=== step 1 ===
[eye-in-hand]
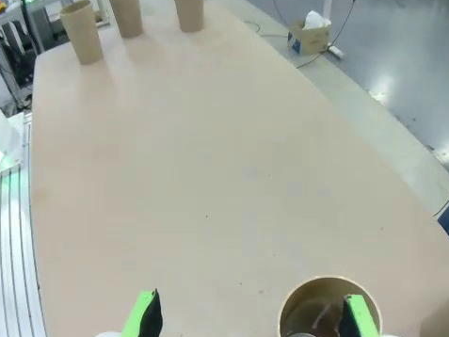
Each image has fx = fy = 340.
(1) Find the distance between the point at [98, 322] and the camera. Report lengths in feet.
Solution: ~1.3 feet
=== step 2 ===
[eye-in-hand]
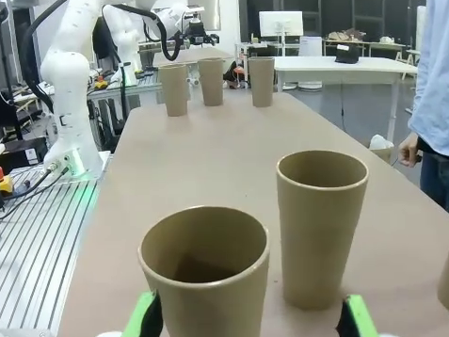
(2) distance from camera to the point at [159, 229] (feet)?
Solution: ~0.8 feet
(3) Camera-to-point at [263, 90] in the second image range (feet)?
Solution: ~3.6 feet
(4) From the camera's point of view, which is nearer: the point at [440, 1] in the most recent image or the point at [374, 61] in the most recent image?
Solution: the point at [440, 1] in the most recent image
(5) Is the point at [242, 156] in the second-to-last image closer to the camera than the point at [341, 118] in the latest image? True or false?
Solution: true
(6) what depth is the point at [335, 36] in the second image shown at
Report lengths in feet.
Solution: ~19.5 feet
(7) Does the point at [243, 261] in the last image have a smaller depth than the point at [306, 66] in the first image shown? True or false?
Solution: true
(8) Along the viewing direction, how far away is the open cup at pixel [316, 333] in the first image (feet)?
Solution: ~1.2 feet
